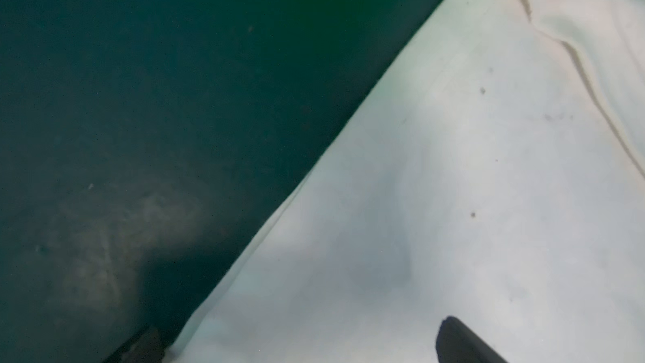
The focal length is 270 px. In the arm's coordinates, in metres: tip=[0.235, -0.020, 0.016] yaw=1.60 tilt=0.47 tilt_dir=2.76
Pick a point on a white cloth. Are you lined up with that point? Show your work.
White cloth: pixel (490, 202)
Going straight down, the gripper lands at: (288, 308)
Error right in the image ≈ 0.090 m
Error up in the image ≈ 0.034 m
Image right, in the arm's axes = (cos(yaw), sin(yaw)) = (cos(1.60), sin(1.60)) = (-0.029, 1.000)
Image up, in the arm's axes = (-sin(yaw), cos(yaw)) = (-1.000, -0.029)
Move = error right * image right + error up * image up = 0.090 * (-0.029, 1.000) + 0.034 * (-1.000, -0.029) = (-0.037, 0.089) m
New position = tip + move = (0.235, -0.020) + (-0.037, 0.089) = (0.198, 0.069) m
Length of the move = sqrt((-0.037)^2 + 0.089^2) = 0.096 m
Lined up (within 0.02 m)? 0.096 >= 0.02, so no
